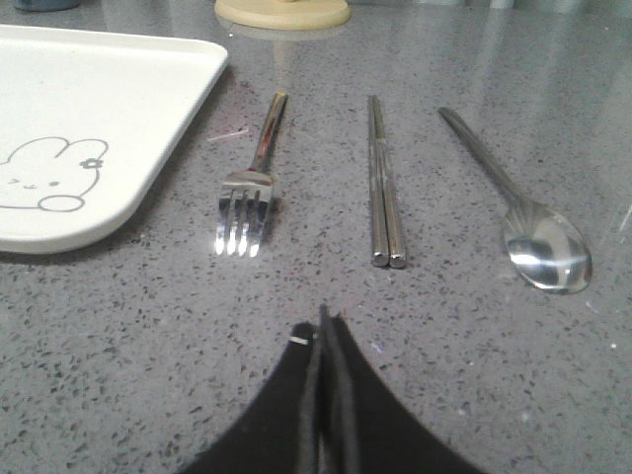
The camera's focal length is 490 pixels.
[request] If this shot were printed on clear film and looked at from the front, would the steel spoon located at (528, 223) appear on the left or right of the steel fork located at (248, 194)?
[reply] right
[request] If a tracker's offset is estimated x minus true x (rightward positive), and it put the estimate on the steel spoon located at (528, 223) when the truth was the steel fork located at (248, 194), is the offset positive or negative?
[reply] positive
